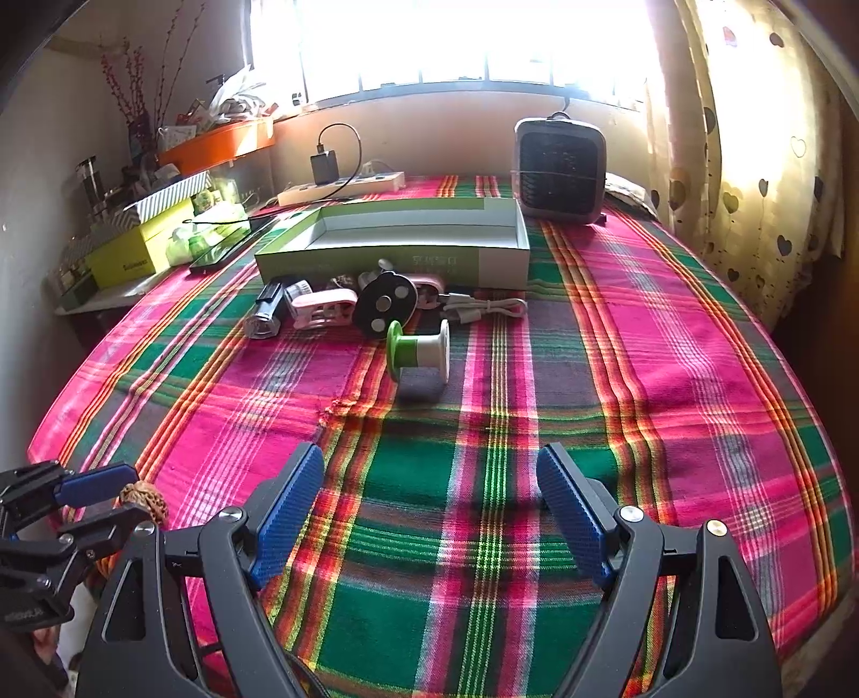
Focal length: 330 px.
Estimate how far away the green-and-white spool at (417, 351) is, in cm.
16.8
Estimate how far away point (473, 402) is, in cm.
16.9
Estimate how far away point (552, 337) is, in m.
0.203
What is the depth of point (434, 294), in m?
0.230
